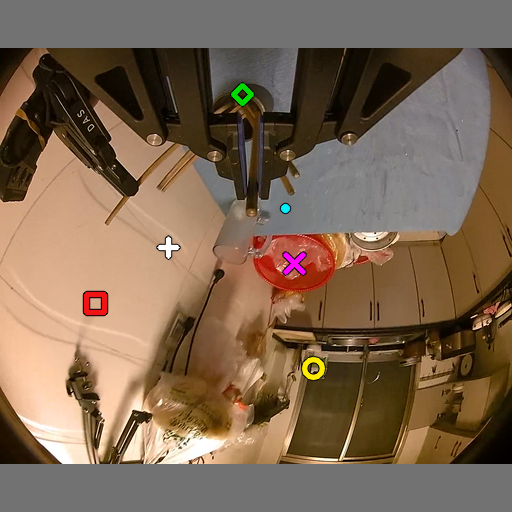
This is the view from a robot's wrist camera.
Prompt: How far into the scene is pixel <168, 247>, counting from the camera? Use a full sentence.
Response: Pixel <168, 247> sits 499 millimeters from the camera.

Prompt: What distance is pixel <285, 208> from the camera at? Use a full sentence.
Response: Relative to the camera, pixel <285, 208> sits at a depth of 480 millimeters.

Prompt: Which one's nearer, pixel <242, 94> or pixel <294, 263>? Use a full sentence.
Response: Between pixel <242, 94> and pixel <294, 263>, the lens is nearest to pixel <242, 94>.

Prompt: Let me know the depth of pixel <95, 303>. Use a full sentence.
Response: The z-distance from the camera to pixel <95, 303> is 288 millimeters.

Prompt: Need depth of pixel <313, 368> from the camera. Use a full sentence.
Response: Pixel <313, 368> appears at a camera distance of 1486 millimeters.

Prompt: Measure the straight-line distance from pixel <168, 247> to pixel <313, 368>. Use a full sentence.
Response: The distance of pixel <168, 247> from pixel <313, 368> is about 1682 millimeters.

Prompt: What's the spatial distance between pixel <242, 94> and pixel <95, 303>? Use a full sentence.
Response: The actual distance between pixel <242, 94> and pixel <95, 303> is close to 454 millimeters.

